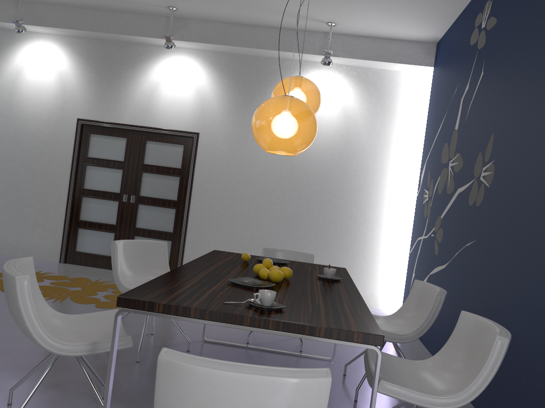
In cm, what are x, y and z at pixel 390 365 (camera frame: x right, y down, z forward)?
(63, 86, 252)

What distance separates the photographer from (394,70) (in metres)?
6.31

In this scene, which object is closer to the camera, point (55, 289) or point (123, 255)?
point (123, 255)

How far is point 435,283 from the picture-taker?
466cm

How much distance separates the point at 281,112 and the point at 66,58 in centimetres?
545

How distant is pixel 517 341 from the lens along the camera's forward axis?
2.82 m

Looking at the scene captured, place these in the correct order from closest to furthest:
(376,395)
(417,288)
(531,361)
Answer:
(376,395)
(531,361)
(417,288)

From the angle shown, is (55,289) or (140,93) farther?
(140,93)

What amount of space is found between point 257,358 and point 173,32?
14.6 feet

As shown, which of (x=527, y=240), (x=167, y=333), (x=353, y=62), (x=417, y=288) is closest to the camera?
(x=527, y=240)

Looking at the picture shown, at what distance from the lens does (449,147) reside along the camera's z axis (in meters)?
4.80

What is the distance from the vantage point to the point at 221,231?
649cm

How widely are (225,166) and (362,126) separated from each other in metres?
1.93

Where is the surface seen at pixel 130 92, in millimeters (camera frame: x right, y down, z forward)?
(-1989, -1565, 6593)

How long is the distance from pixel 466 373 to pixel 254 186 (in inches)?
175

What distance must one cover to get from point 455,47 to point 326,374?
15.3 ft

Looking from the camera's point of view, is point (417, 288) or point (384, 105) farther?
point (384, 105)

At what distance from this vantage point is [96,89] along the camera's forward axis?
6.63 meters

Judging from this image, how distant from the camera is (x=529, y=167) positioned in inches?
116

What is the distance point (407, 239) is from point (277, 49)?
3.03m

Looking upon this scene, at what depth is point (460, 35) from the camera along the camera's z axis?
16.2ft

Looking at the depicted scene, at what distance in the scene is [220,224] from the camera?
6489 mm

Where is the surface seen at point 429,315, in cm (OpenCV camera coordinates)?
(105, 75, 315)
